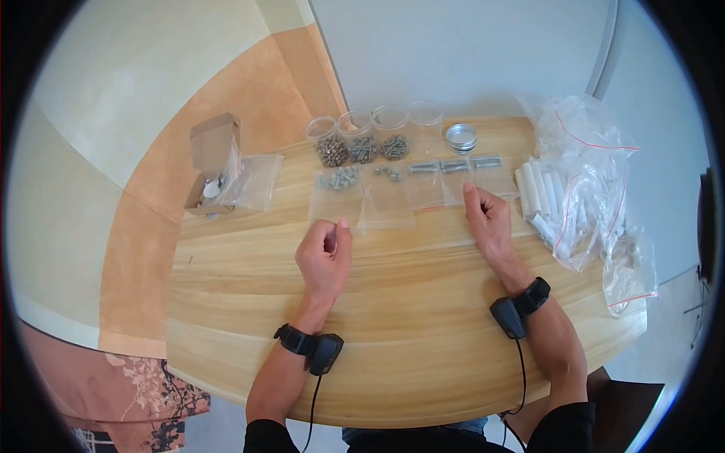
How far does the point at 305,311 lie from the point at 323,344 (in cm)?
5.6

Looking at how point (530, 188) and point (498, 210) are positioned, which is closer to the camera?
point (498, 210)

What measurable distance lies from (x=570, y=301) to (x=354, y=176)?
0.467 metres

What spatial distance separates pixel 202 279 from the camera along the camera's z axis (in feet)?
1.446

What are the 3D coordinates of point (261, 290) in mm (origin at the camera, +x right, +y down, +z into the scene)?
(-188, 121, 397)

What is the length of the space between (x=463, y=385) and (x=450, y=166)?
1.254 ft

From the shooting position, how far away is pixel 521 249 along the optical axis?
1.091 feet

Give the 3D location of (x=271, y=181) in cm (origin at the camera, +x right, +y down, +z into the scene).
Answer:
(-19.5, -9.9, 47.4)

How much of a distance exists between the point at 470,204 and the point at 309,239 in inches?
9.08

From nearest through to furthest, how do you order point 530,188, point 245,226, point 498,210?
1. point 498,210
2. point 530,188
3. point 245,226

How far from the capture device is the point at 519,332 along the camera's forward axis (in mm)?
252

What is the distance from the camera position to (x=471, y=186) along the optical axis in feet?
1.012

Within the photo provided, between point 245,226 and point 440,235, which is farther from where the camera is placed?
point 245,226

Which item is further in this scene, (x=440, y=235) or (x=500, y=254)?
(x=440, y=235)

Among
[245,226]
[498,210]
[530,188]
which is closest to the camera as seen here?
[498,210]

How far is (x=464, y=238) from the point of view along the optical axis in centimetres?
36.2

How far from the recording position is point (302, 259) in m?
0.311

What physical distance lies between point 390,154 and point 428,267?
0.234 metres

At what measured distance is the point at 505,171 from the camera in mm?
383

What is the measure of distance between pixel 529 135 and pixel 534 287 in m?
0.367

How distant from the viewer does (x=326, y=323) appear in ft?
1.136

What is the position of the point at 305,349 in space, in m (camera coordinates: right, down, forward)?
(-0.083, 0.184, 0.305)

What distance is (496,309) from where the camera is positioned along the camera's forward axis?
0.279m
